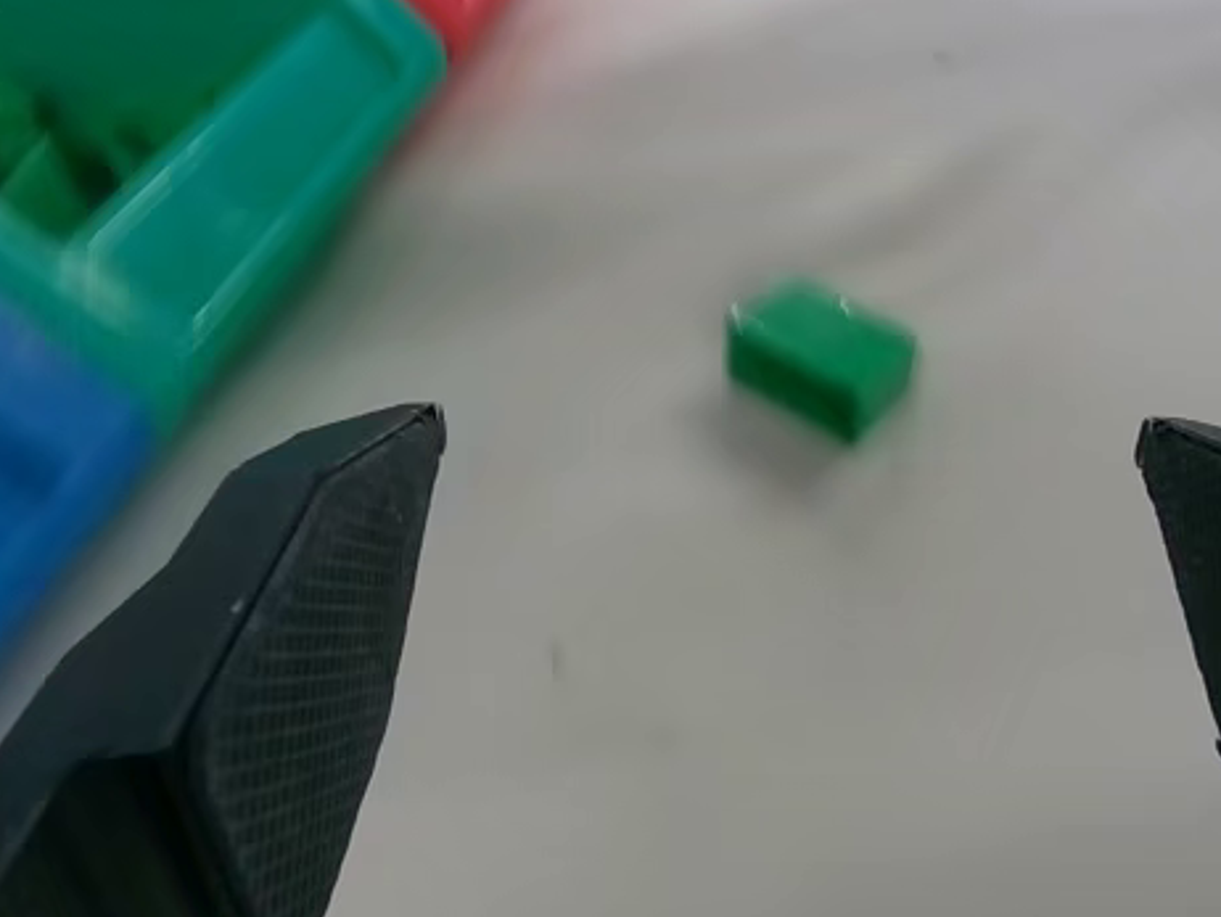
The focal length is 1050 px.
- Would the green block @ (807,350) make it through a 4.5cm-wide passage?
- yes
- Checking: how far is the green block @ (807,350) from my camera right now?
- around 19.7cm
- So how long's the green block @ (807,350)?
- around 3.7cm
